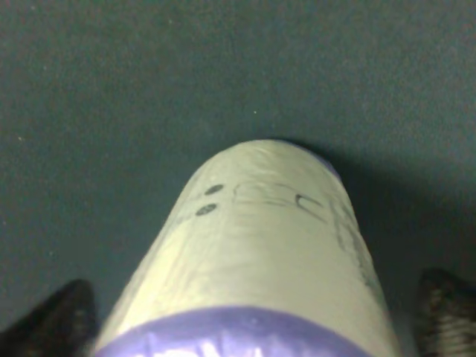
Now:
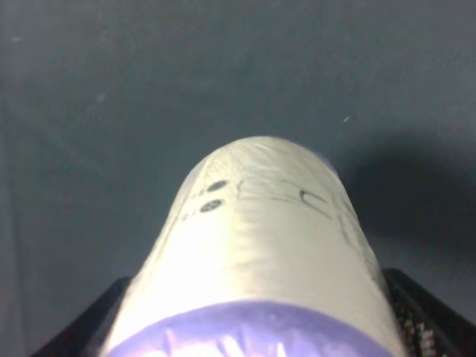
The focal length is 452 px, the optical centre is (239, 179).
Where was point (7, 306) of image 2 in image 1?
out of view
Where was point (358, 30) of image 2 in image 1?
[288, 106]
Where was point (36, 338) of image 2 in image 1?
out of view
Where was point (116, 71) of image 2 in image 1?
out of view
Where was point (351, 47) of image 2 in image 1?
[280, 128]
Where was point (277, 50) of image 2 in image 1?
[177, 130]
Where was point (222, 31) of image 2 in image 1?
[97, 103]
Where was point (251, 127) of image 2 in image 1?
[151, 227]
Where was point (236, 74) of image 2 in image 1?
[124, 160]
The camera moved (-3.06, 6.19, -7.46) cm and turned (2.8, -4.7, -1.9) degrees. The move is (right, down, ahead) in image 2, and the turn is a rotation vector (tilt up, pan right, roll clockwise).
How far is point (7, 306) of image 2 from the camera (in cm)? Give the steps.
Same point in image 1: out of view, so can't triangulate
Depth by eye: about 35.9 cm
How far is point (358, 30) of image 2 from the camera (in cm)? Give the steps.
Same point in image 1: (288, 106)
Lens distortion: small
Without the rotation = (288, 106) rotated by (-2.8, 4.7, 1.9) degrees = (328, 130)
Disparity in y = 130 - 30 = 100 px
Pixels from centre = 130 - 179 = -49 px
Depth = (focal length * move down - pixels from centre * move ahead) / disparity = (452 * 6.19 - (-49) * (-7.46)) / 100 = (2797.88 - 365.54) / 100 = 2432.34 / 100 = 24.3 cm
